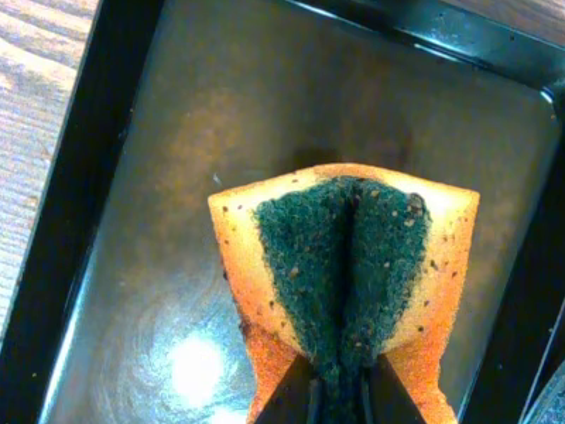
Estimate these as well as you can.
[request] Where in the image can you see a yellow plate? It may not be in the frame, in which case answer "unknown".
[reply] unknown
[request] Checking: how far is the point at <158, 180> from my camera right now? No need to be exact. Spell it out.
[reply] Twenty centimetres
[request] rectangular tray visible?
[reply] Yes
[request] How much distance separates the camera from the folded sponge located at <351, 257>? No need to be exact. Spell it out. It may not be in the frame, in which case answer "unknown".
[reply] Nine centimetres
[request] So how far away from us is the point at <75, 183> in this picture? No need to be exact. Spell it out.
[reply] Seventeen centimetres
